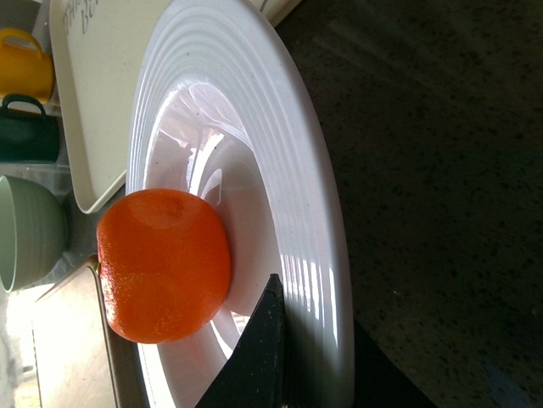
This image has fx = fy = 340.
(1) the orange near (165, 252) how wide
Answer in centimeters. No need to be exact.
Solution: approx. 6 cm
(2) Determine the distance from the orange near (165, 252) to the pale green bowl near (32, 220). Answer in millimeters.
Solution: approx. 335 mm
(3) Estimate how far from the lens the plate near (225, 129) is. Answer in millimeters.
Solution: approx. 151 mm
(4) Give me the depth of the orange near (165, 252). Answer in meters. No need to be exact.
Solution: approx. 0.14 m
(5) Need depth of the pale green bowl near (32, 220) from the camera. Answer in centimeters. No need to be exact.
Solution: approx. 39 cm
